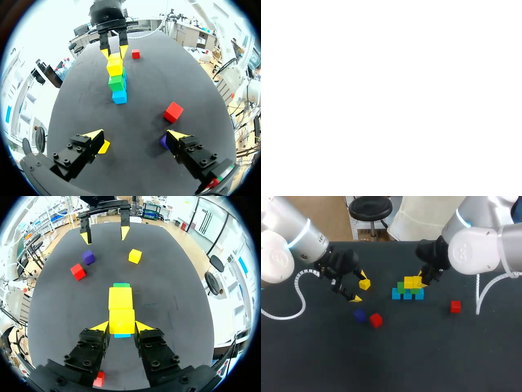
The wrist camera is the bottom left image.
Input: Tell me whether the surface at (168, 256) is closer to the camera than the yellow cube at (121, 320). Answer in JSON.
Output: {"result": false}
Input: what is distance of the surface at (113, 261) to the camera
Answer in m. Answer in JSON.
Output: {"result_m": 0.257}
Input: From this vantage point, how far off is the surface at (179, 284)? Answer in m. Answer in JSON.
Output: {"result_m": 0.234}
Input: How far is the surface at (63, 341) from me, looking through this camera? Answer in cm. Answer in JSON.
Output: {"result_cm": 14.4}
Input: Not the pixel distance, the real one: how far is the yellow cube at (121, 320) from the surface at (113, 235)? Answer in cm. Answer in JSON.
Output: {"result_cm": 38.4}
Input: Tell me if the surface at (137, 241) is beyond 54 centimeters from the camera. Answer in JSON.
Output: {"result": false}
